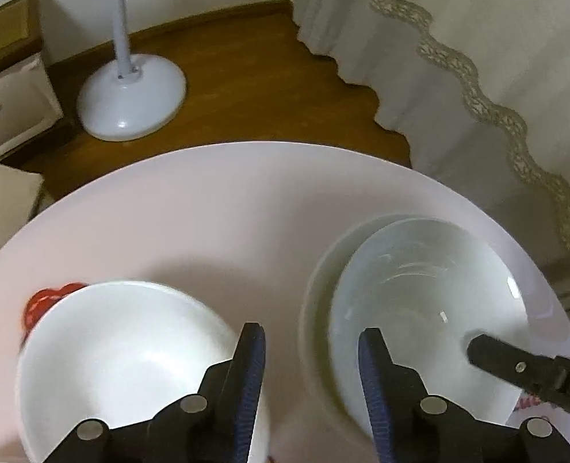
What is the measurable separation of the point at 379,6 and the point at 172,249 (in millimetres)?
1082

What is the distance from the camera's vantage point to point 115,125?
1.024 meters

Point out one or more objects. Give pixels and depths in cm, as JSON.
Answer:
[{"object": "round worktop", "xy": [193, 213], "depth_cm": 21.3}, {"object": "white bowl", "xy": [124, 362], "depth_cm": 16.9}]

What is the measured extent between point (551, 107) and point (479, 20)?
0.881 ft

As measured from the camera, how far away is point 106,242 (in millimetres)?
196

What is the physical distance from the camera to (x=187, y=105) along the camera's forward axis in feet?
3.594

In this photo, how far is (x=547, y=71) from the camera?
0.554 metres

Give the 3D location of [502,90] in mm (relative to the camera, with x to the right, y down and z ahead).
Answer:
(502, -337, 690)

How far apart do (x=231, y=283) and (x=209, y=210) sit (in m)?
0.047

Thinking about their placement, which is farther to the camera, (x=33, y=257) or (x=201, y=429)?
(x=33, y=257)

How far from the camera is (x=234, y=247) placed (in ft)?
0.691

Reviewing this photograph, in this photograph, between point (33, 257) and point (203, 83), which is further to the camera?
point (203, 83)

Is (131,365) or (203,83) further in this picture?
(203,83)

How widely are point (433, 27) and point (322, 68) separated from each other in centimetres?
53.2

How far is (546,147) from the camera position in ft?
2.068

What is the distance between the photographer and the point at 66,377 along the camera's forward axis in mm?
158

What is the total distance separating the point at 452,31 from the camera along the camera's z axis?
745mm

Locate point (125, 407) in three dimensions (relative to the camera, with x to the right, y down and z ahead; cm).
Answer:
(-8.5, 9.1, 16.0)
